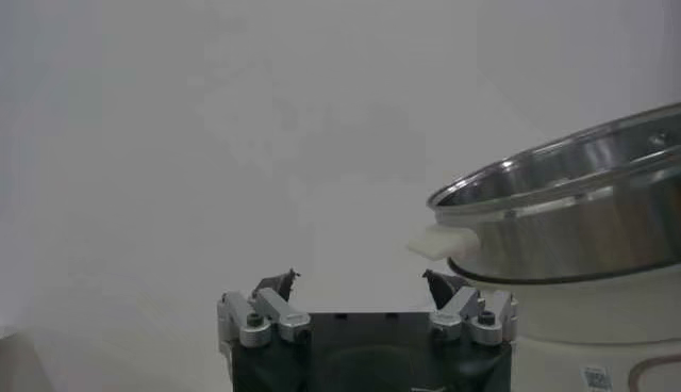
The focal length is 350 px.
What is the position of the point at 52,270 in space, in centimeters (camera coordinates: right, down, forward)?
(-47.0, 11.7, 56.2)

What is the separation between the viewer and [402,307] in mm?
644

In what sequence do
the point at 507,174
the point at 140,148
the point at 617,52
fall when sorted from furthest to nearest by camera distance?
the point at 617,52, the point at 140,148, the point at 507,174

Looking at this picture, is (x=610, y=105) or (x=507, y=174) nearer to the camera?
(x=507, y=174)

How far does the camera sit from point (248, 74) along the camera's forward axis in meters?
0.571

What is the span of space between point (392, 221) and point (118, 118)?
1.581ft

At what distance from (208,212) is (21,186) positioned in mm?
286

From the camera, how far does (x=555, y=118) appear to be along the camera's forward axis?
66.4 cm

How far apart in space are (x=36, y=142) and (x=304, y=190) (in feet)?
1.394

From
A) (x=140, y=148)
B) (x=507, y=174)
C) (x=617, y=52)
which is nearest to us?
(x=507, y=174)

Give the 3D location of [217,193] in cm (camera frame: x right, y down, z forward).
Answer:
(-20.8, -0.7, 58.4)

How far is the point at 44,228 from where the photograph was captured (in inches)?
21.85

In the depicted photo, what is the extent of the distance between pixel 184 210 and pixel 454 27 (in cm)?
56.7

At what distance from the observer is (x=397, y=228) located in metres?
0.630

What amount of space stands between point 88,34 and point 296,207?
0.417 meters

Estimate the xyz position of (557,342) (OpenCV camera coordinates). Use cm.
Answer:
(17.8, 12.0, 28.7)

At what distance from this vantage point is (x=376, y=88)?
60.3 cm

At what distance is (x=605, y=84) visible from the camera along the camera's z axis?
0.677 m

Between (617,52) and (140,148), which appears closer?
(140,148)

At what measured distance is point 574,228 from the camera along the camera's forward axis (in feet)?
0.805

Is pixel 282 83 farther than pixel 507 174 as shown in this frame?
Yes

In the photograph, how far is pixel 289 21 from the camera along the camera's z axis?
57.3 centimetres

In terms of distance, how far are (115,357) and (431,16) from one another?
0.795 metres
